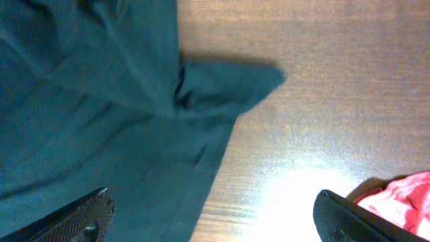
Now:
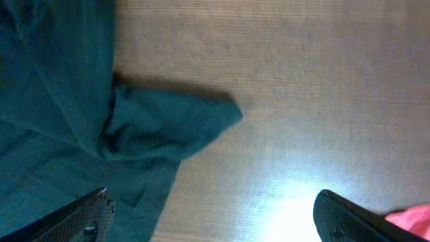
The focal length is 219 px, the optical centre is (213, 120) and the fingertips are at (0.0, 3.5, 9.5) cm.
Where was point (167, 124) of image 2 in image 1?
[226, 87]
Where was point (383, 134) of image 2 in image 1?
[384, 110]
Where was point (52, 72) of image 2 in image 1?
[134, 49]
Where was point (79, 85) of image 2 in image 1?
[155, 55]
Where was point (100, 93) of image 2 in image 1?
[171, 63]
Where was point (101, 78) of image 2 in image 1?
[171, 50]
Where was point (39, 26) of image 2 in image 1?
[123, 19]
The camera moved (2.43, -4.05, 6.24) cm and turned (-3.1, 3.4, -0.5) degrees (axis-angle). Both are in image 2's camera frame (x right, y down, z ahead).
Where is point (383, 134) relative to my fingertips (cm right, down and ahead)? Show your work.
In image 1: (384, 110)
Lens distortion: small
Without the rotation = (384, 110) rotated by (3.1, -3.4, 0.5) degrees = (365, 100)
Parallax in y = 100 − 134 = -34 px
Pixels from centre = 100 − 120 = -20 px
Depth = (focal length × move down − pixels from centre × move ahead) ÷ parallax = (219 × (-4.05) − (-20) × 6.24) ÷ (-34) = (-886.95 − (-124.8)) ÷ (-34) = -762.15 ÷ (-34) = 22.4 cm
Right of the camera ≈ 17.7 cm
Down from the camera ≈ 1.4 cm
Offset = (right, down, depth) − fingertips = (17.7, 1.4, 22.4) − (0.0, 3.5, 9.5) = (17.7, -2.1, 12.9) cm
Between the fingers? no
